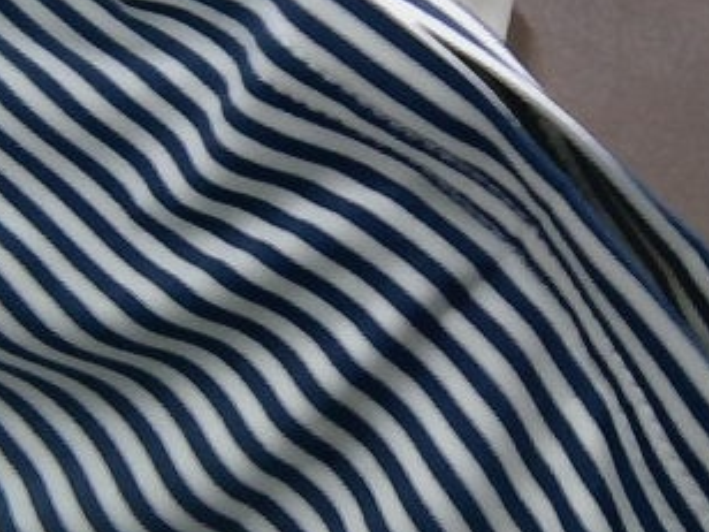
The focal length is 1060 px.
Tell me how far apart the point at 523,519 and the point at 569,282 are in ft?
0.12

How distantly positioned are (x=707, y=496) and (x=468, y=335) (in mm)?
42

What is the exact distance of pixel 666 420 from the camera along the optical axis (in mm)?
145

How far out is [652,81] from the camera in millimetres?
174

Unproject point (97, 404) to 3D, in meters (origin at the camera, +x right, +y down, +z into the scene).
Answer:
(-0.041, 0.022, 0.173)

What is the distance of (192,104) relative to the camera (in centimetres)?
17.6

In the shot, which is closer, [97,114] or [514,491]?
[514,491]

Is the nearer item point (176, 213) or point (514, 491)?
point (514, 491)

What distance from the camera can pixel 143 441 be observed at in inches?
6.61

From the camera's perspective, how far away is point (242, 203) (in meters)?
0.17

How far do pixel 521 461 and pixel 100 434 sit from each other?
6.7 cm

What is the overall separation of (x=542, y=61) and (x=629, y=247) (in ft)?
0.14

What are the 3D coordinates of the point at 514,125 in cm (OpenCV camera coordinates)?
(2.3, -2.0, 15.4)

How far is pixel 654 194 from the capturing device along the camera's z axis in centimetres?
16.9

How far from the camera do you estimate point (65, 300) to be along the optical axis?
0.17 m

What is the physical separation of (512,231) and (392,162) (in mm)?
21

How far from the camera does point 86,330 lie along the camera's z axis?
0.560ft

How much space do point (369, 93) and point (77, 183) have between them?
0.05 m

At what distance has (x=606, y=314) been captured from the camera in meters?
0.15

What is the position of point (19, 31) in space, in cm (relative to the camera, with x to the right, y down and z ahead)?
(-5.7, -4.0, 19.2)
